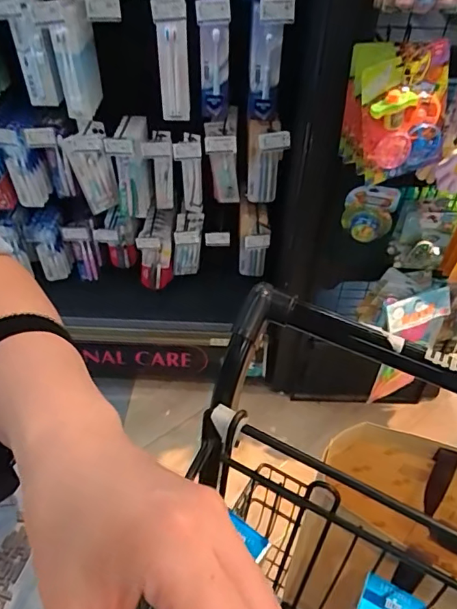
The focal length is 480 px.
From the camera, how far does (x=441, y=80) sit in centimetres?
82.8

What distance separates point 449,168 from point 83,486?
0.973 m

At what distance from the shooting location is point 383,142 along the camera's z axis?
2.790ft

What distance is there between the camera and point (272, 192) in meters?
1.424

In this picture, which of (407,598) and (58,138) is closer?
(407,598)

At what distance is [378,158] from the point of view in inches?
34.26

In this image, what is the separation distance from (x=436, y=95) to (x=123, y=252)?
42.11 inches

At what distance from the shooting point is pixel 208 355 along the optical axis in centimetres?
157.2

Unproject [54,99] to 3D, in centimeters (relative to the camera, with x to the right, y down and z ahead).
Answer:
(-44.5, -52.7, 122.9)

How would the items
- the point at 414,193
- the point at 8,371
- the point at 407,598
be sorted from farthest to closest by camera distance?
the point at 414,193 > the point at 407,598 > the point at 8,371

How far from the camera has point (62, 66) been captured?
1.146 meters

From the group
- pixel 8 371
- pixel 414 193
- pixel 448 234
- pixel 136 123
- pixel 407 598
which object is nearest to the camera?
pixel 8 371

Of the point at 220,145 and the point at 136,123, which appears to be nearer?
the point at 220,145

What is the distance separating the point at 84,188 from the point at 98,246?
9.97 inches

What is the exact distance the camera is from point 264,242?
4.548ft

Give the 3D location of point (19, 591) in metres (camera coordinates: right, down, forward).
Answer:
(-0.139, 0.191, 0.317)

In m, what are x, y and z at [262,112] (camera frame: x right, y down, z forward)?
(0.083, -0.470, 1.184)

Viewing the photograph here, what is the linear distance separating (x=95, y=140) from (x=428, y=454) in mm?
1052

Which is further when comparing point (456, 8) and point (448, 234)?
point (448, 234)

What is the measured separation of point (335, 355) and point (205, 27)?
0.947 m

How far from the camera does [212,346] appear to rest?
1555 mm

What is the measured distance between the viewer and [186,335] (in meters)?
1.568

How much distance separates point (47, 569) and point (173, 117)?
1190 mm
